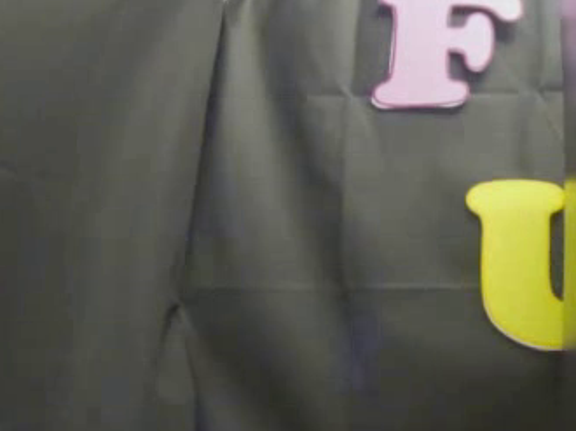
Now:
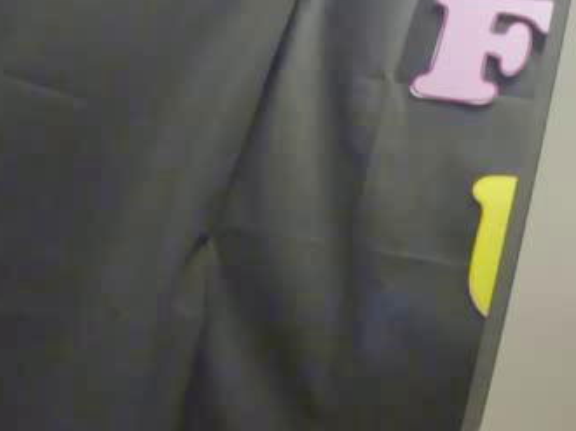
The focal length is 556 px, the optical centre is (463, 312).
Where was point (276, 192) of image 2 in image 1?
[245, 240]
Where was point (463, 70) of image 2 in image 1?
[426, 72]
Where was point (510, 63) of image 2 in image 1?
[476, 57]
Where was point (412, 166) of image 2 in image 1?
[394, 186]
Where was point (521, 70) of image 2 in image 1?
[489, 64]
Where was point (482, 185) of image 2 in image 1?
[476, 195]
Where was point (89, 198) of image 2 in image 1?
[37, 283]
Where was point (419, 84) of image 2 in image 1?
[381, 94]
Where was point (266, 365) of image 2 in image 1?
out of view
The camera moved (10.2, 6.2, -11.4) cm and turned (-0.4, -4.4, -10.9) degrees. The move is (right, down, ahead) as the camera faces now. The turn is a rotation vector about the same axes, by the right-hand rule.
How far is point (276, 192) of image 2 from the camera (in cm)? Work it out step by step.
In image 1: (245, 240)
Lens distortion: too large to triangulate
Depth ≈ 108.0 cm
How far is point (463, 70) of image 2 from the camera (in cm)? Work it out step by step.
In image 1: (426, 72)
Lens distortion: too large to triangulate
Depth ≈ 107.3 cm
